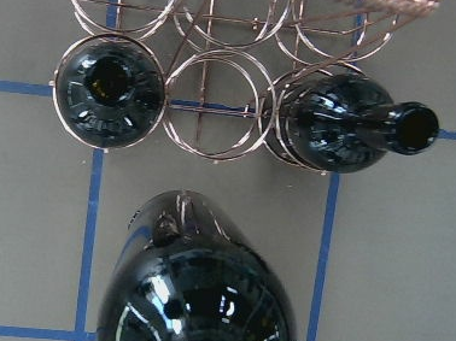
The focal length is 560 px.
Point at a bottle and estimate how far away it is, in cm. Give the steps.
Pixel: (339, 122)
Endpoints: (343, 173), (366, 77)
Apparent size = √((366 − 343)² + (173 − 77)²) = 99 px
Real size ≈ 6.9 cm
Depth = focal length × real size / apparent size = 560 × 6.9 / 99 = 39.0 cm
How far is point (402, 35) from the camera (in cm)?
55.3
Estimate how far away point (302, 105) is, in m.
0.41
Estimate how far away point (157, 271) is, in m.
0.20
